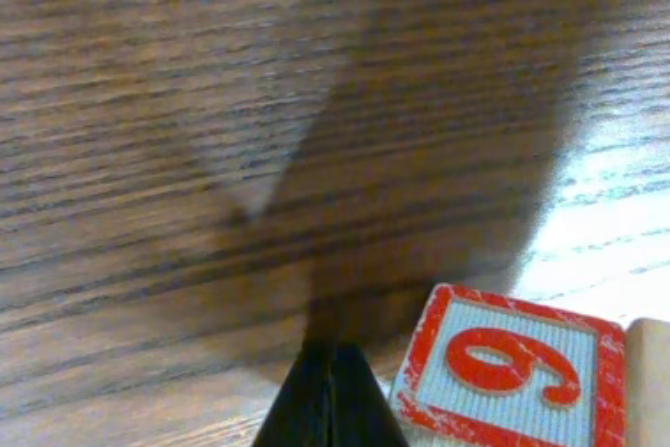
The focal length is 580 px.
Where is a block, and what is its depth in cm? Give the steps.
Position in the image: (506, 391)
Endpoints: (393, 386), (623, 386)
Size in pixels = 623 − 393 = 230 px
Physical size ≈ 3.2 cm
Depth = focal length × physical size ÷ size in pixels = 580 × 3.2 ÷ 230 = 8.1 cm
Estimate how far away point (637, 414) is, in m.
0.077
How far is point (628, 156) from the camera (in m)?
0.103
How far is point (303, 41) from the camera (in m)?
0.072
